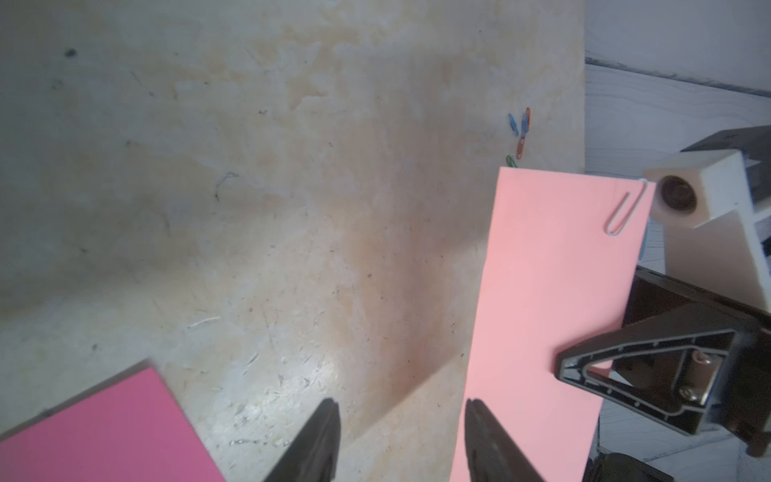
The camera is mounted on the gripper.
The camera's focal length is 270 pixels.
<question>Verify: TCP axis passes within 30 millimetres of the pink sheet at (550, 292). Yes or no?</question>
<answer>No</answer>
<question>Along the approach direction, how far is the pink sheet at (550, 292) past the fingertips, in millimeters?</question>
<answer>54 millimetres</answer>
